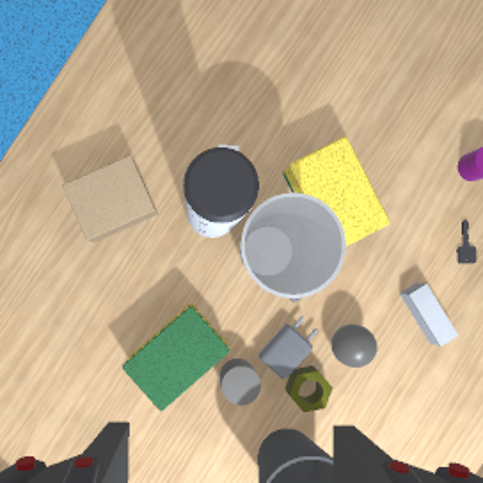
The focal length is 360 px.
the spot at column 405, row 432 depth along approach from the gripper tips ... 266 mm
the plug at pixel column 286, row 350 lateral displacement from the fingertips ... right: 75 mm
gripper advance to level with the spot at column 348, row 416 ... 264 mm
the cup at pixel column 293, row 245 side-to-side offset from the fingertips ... right: 84 mm
